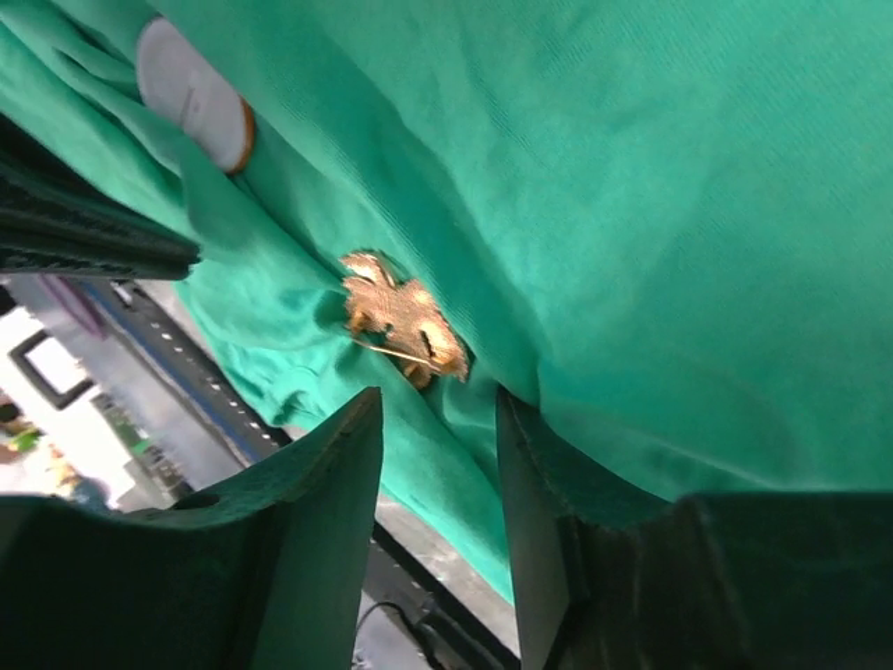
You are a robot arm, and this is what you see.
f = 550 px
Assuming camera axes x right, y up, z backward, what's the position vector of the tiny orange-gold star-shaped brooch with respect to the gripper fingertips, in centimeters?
(-1.4, 2.5, -0.3)
